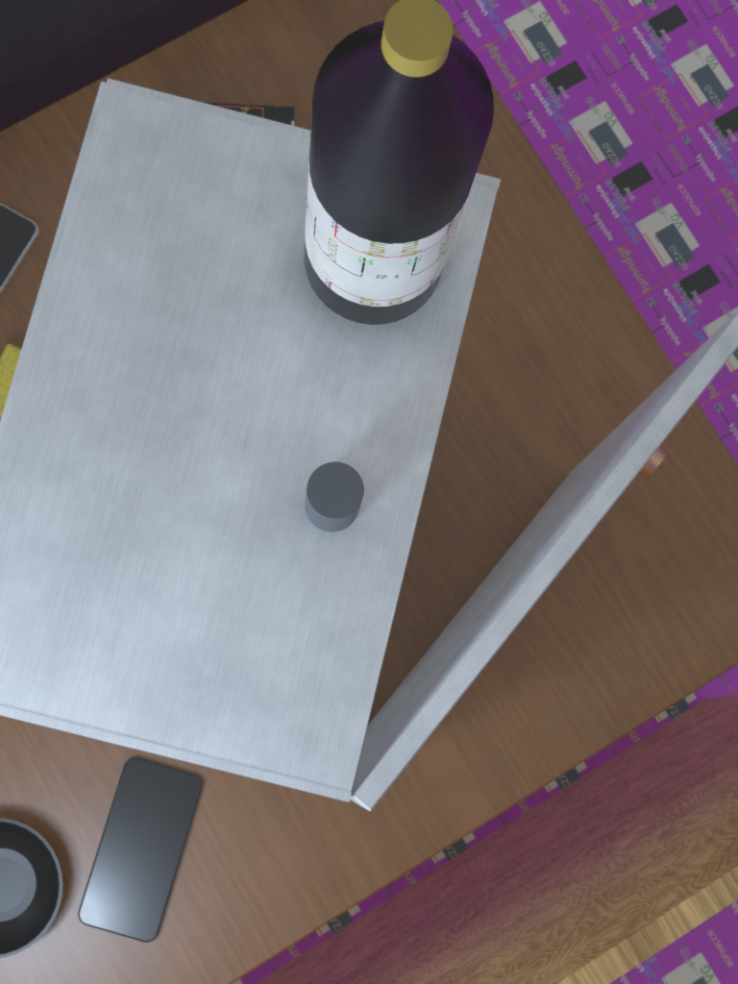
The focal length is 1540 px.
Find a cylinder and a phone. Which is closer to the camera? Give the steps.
Cylinder: pixel (333, 496), depth: about 89.1 cm
Phone: pixel (140, 849), depth: about 145.8 cm
Depths: 89.1 < 145.8
Closer: cylinder
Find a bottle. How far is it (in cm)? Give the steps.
Position in the image: (392, 161)
Endpoints: (310, 157), (478, 166)
Apparent size = sqrt((478 - 310)^2 + (166 - 157)^2) = 168 px
Physical size: about 8.6 cm
Depth = focal length * physical size / apparent size = 1540 * 8.6 / 168 = 78.8 cm
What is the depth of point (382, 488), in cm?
94.9
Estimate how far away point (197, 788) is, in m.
1.470
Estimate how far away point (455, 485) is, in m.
1.543
